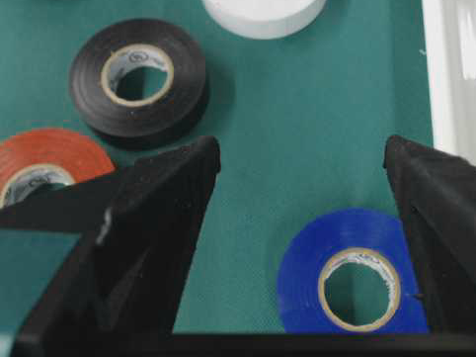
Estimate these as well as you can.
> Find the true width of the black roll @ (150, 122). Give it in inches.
2.7 inches
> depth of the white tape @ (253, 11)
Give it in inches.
13.8 inches
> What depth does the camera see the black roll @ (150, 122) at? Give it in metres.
0.320 metres
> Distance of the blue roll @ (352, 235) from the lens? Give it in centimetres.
29.7 centimetres
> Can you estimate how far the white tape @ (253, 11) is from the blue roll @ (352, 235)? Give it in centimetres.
13.5 centimetres
